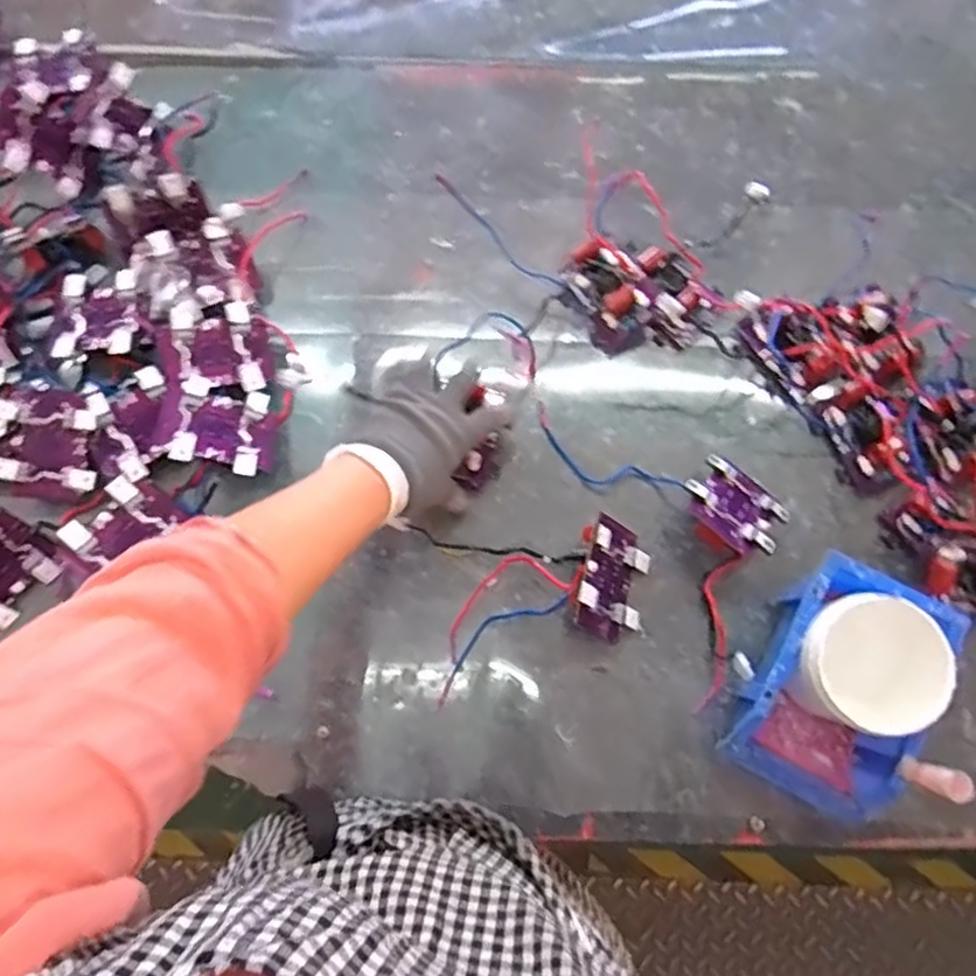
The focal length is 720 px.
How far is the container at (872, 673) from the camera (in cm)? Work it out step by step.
Endpoints: (786, 687), (956, 687)
True span ≈ 13.5 cm
Span in pixels = 956 − 786 = 170 px
Depth = focal length × true span ÷ span in pixels = 720 × 13.5 ÷ 170 = 57.2 cm
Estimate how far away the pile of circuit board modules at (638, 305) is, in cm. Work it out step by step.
Endpoints: (558, 297), (716, 297)
True span ≈ 15.4 cm
Span in pixels = 716 − 558 = 158 px
Depth = focal length × true span ÷ span in pixels = 720 × 15.4 ÷ 158 = 70.2 cm
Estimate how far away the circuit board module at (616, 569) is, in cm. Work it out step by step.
Endpoints: (622, 524), (601, 639)
True span ≈ 9.9 cm
Span in pixels = √((622 − 601)² + (639 − 524)²) = 117 px
Depth = focal length × true span ÷ span in pixels = 720 × 9.9 ÷ 117 = 60.9 cm
